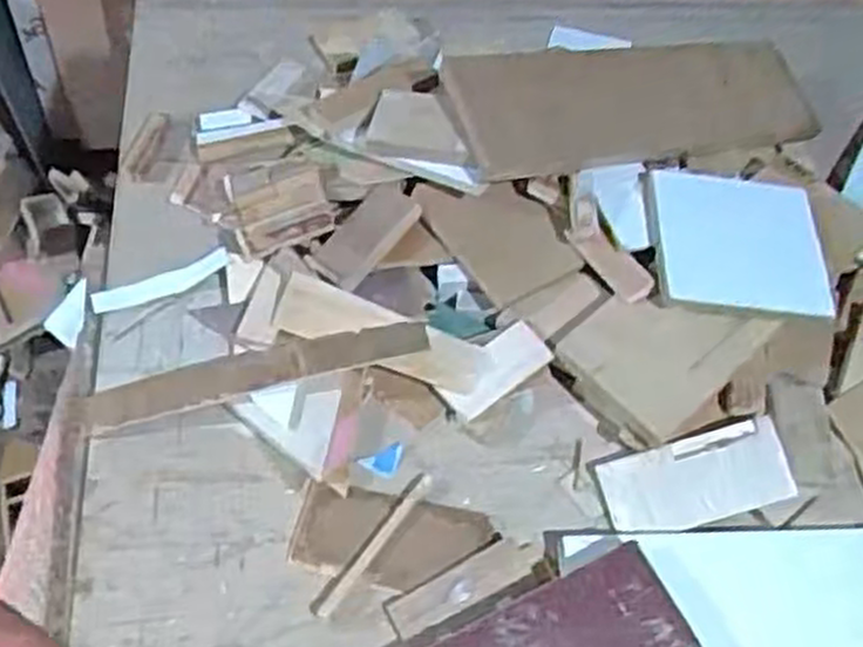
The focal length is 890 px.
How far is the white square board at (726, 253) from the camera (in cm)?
73.0
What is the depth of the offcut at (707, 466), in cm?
67.9
